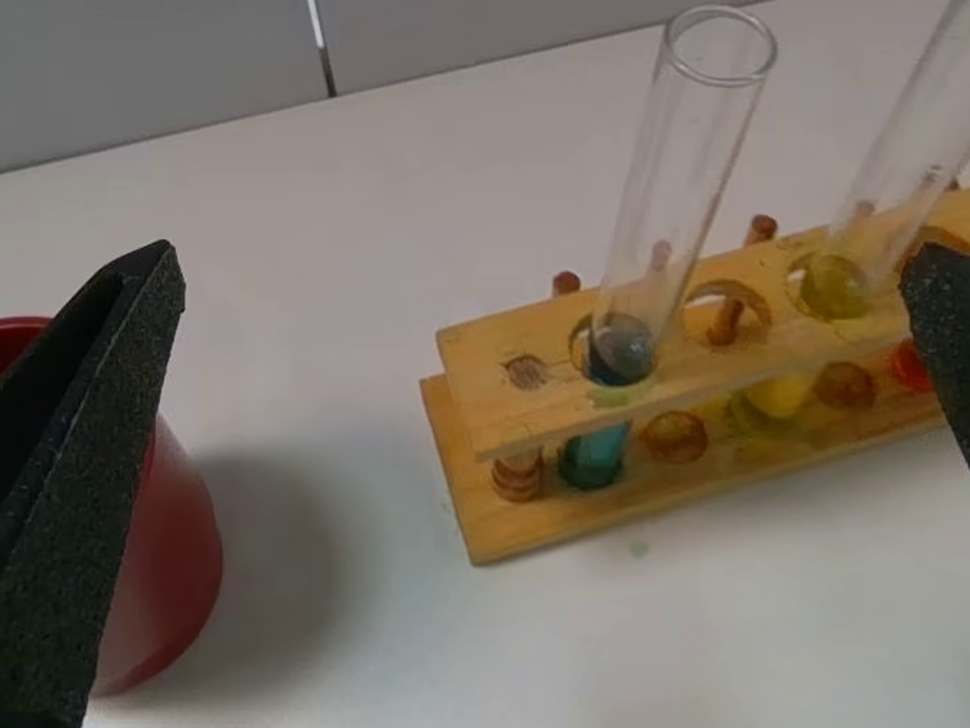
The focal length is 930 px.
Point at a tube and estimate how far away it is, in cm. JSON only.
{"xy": [709, 52], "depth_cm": 16.4}
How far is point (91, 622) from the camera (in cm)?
9.2
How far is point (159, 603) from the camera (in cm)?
24.4
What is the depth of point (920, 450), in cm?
31.2
